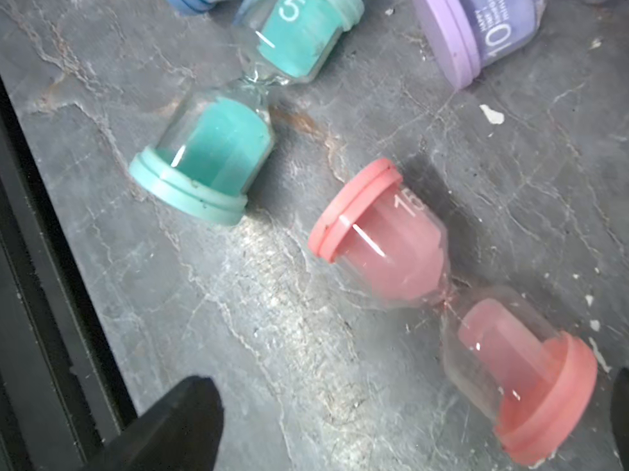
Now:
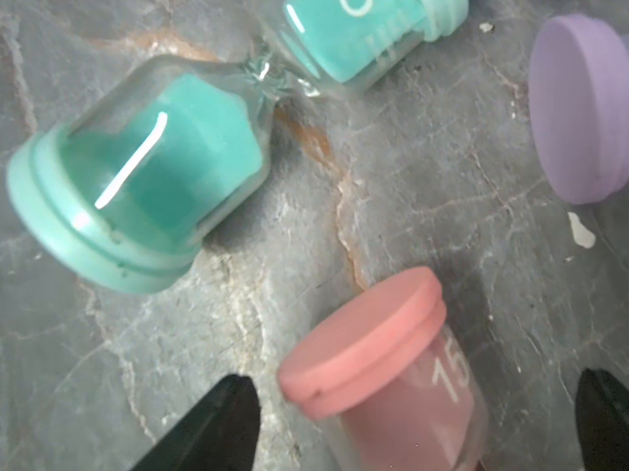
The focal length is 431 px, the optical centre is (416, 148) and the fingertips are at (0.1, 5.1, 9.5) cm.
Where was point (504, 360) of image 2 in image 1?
[468, 217]
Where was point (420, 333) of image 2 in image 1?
[379, 180]
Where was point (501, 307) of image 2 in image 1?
[454, 183]
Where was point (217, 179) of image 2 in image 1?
[241, 151]
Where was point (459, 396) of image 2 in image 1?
[416, 214]
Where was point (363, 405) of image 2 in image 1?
[356, 234]
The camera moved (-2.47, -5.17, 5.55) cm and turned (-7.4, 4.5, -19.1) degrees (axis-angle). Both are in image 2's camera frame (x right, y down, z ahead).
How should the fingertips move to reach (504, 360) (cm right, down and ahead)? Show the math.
In image 1: (468, 217)
Lens distortion: small
With the camera's turn undone = (468, 217) rotated by (7.4, -4.5, 19.1) degrees = (418, 169)
Disparity in y = 169 − 360 = -191 px
Pixels from centre = 169 − 148 = 21 px
Depth = (focal length × move down − pixels from centre × move ahead) ÷ disparity = (431 × (-5.17) − 21 × 5.55) ÷ (-191) = (-2228.27 − 116.55) ÷ (-191) = -2344.82 ÷ (-191) = 12.3 cm
Right of the camera ≈ 2.5 cm
Down from the camera ≈ 5.6 cm
From the fingertips = (right, down, depth) − fingertips = (2.5, 5.6, 12.3) − (0.1, 5.1, 9.5) = (2.4, 0.5, 2.8) cm
Between the fingers? no
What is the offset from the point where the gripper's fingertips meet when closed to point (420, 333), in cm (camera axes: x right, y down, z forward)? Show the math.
In image 1: (379, 180)
Lens distortion: small
With the camera's turn undone = (379, 180) rotated by (7.4, -4.5, 19.1) degrees = (346, 106)
Disparity in y = 106 − 333 = -227 px
Pixels from centre = 106 − 148 = -42 px
Depth = (focal length × move down − pixels from centre × move ahead) ÷ disparity = (431 × (-5.17) − (-42) × 5.55) ÷ (-227) = (-2228.27 − (-233.1)) ÷ (-227) = -1995.17 ÷ (-227) = 8.8 cm
Right of the camera ≈ 0.1 cm
Down from the camera ≈ 3.5 cm
From the fingertips = (right, down, depth) − fingertips = (0.1, 3.5, 8.8) − (0.1, 5.1, 9.5) = (0.0, -1.6, -0.7) cm
Between the fingers? maybe
